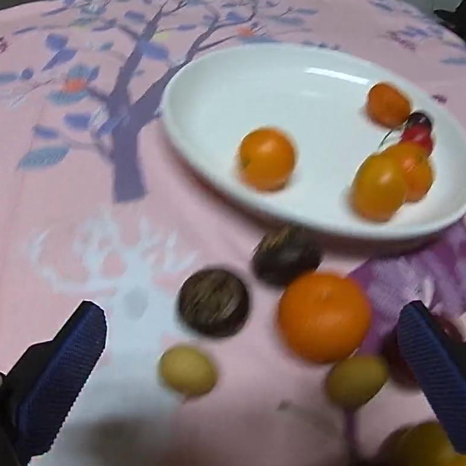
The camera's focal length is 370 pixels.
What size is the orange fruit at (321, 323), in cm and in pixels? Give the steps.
True size ≈ 4.3 cm
Opposite edges: (314, 362), (332, 272)
Size in the image = √((332 - 314)² + (362 - 272)²) = 92 px
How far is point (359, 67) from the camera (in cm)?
35.7
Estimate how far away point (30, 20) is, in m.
0.446
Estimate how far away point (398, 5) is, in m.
0.652
